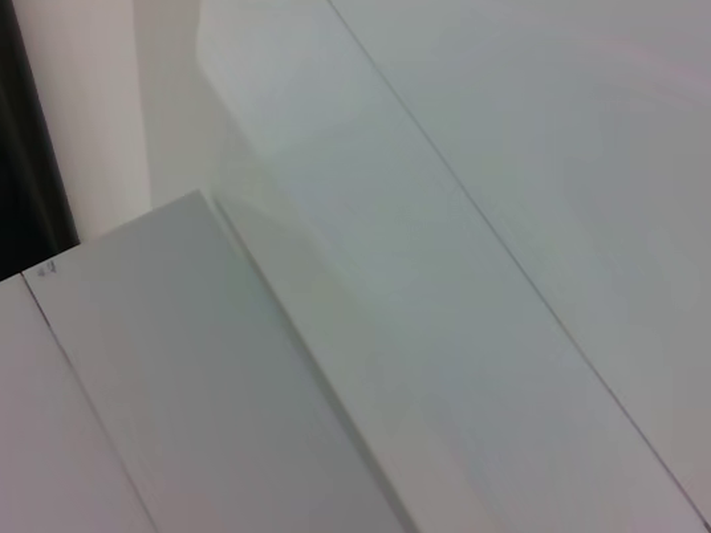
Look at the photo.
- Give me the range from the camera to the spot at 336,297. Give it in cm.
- The distance from the camera to the spot at 336,297 is 123.9 cm.
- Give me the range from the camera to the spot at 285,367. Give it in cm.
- The distance from the camera to the spot at 285,367 is 152.1 cm.
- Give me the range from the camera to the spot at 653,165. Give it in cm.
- The distance from the camera to the spot at 653,165 is 54.4 cm.
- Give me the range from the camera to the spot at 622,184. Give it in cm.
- The distance from the camera to the spot at 622,184 is 57.5 cm.
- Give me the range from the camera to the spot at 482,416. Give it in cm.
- The distance from the camera to the spot at 482,416 is 92.8 cm.
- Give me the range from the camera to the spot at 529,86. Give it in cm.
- The distance from the camera to the spot at 529,86 is 61.2 cm.
